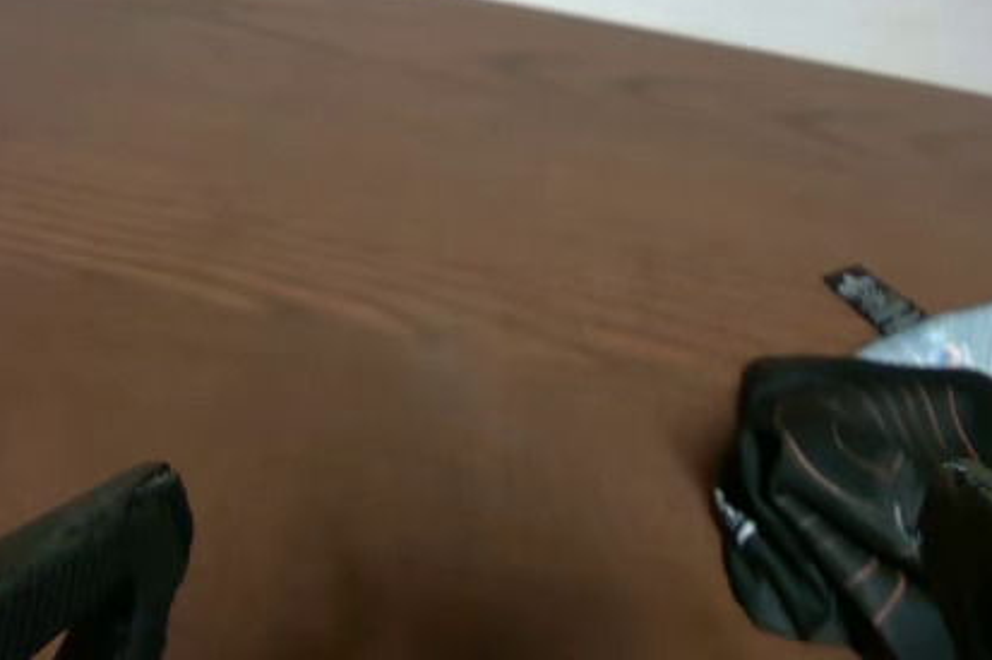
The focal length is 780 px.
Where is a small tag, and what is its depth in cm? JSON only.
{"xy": [882, 308], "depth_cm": 37.5}
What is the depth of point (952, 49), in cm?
59.3
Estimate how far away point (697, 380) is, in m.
0.320
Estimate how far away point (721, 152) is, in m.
0.470
